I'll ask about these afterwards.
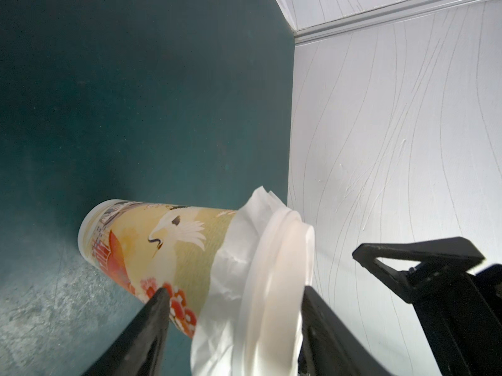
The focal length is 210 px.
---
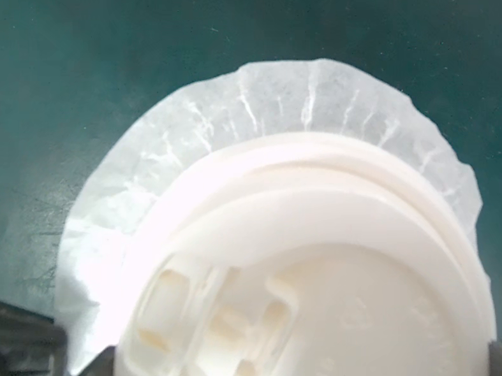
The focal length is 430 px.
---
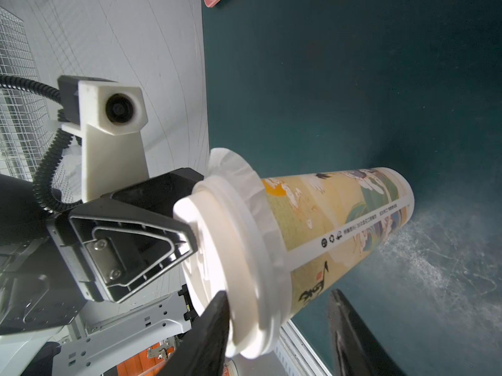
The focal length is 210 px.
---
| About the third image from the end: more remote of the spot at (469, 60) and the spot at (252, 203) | The spot at (469, 60). |
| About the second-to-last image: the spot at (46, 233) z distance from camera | 0.295 meters. |
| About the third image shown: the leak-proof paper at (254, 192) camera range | 0.099 meters. |
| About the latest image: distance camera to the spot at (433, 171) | 0.165 meters. |
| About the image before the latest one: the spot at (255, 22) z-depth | 0.265 meters. |
